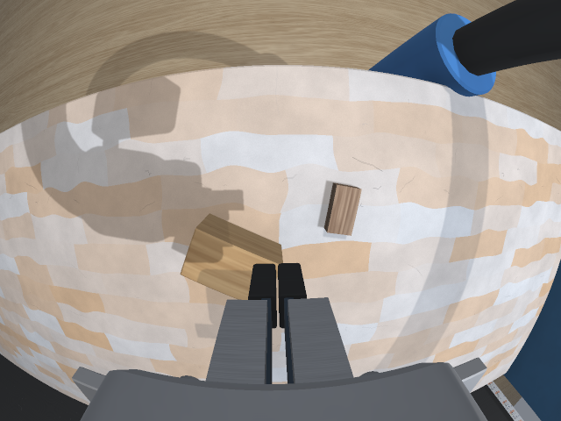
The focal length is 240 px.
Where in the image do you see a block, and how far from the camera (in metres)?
(227, 256), 0.166 metres

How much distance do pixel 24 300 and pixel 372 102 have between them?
0.57 metres

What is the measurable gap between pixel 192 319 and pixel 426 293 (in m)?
0.26

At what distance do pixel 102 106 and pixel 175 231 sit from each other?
0.468 feet

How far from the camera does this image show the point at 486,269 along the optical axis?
0.23 m

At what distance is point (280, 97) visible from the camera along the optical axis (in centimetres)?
18.1

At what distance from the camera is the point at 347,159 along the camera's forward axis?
0.20 meters

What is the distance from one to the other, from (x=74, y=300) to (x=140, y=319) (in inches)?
4.36

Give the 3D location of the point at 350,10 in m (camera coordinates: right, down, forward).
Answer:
(0.266, -0.761, 0.684)

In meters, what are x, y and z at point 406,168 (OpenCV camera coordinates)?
(0.114, -0.038, 0.198)

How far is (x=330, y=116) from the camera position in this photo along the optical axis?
186 mm

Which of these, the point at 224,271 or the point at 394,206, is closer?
the point at 224,271

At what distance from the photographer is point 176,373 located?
0.25m

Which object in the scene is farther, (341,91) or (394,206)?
(394,206)

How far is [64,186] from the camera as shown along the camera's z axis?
189mm

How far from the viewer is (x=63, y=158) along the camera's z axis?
0.18 meters

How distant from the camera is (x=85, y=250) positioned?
207mm

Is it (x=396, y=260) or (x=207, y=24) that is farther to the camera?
(x=207, y=24)
